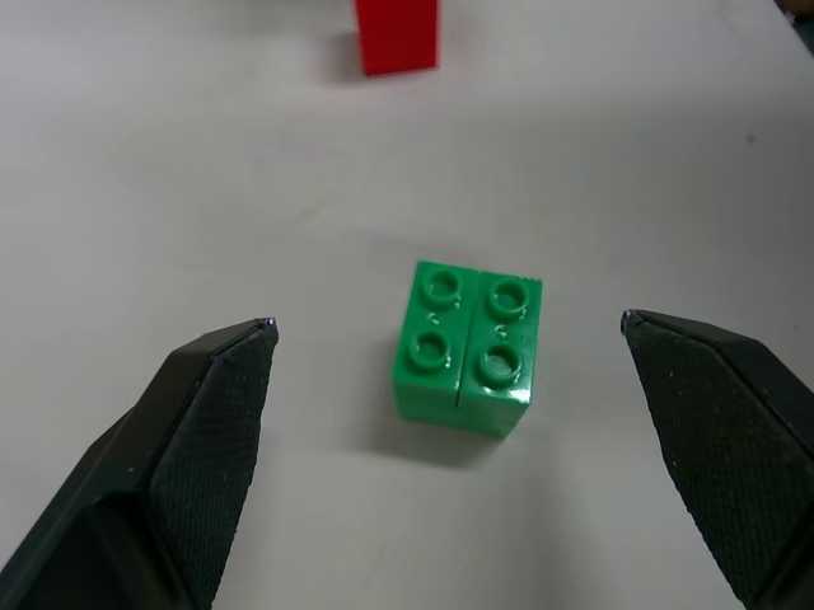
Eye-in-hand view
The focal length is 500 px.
> To pick up the green cube, how wide is it across in centimeters?
~3.2 centimetres
